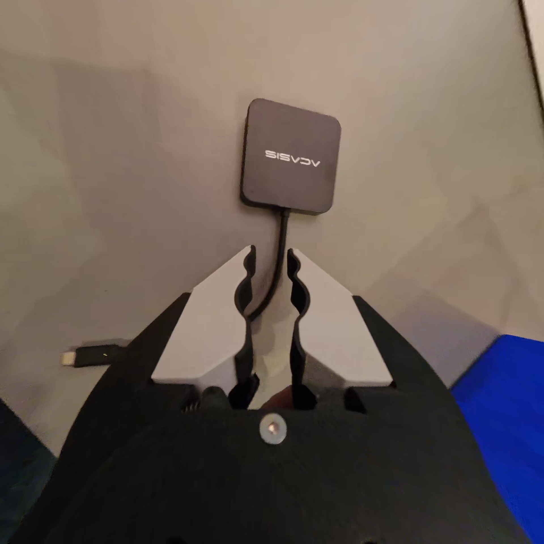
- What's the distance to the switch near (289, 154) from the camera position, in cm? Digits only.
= 14.2
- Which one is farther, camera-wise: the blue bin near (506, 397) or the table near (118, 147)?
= blue bin
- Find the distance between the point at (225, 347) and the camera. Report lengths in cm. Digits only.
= 7.2
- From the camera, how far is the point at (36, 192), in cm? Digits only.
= 12.6
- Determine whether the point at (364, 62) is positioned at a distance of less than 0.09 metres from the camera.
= No
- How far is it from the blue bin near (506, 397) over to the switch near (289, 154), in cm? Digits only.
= 23.3
